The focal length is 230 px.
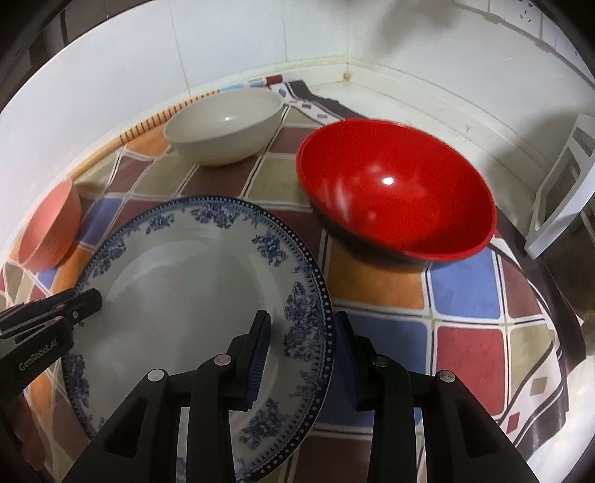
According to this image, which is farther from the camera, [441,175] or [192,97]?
[192,97]

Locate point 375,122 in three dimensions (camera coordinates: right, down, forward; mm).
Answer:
(51, -92, 134)

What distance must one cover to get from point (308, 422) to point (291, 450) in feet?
0.053

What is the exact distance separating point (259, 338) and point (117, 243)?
153 millimetres

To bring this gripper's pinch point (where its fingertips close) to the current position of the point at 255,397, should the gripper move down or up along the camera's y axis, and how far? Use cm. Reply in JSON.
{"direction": "down", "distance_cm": 1.7}

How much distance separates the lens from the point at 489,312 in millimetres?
120

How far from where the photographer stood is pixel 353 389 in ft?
0.228

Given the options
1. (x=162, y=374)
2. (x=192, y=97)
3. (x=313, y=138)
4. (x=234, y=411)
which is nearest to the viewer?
(x=162, y=374)

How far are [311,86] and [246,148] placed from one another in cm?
28.2

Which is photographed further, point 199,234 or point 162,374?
point 199,234

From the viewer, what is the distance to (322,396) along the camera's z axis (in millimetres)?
88

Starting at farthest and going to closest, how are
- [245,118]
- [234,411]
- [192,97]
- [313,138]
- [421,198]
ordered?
[192,97]
[245,118]
[421,198]
[313,138]
[234,411]

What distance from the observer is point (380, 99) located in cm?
31.9

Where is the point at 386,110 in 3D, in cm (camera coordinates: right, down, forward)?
(13.3, -22.6, 28.9)

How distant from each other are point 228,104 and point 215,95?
23mm

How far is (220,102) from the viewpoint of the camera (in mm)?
214

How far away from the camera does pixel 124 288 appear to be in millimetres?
135

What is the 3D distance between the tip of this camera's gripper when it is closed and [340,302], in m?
0.024

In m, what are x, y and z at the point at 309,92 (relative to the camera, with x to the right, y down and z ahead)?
(0.014, -0.278, 0.319)

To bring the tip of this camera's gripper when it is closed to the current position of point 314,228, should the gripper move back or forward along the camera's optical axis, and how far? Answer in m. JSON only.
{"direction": "forward", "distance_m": 0.033}

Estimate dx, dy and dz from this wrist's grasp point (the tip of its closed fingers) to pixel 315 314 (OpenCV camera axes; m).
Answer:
(0.006, -0.007, -0.016)

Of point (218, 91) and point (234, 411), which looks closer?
point (234, 411)

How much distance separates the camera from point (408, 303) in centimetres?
12.9

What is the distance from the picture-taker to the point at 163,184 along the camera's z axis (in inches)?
7.95

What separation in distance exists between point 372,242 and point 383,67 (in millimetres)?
431

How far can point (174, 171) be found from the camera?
212 mm

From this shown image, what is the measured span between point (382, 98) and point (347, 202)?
32.2 cm
